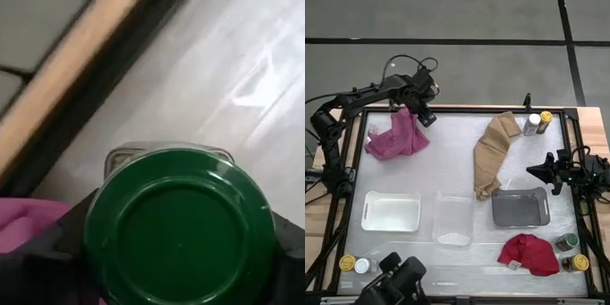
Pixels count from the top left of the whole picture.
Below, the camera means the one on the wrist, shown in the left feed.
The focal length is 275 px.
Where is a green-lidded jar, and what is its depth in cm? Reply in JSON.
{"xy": [179, 230], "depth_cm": 6.6}
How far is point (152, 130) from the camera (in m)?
0.18
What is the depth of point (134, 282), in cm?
6.5
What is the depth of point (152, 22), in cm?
16.8
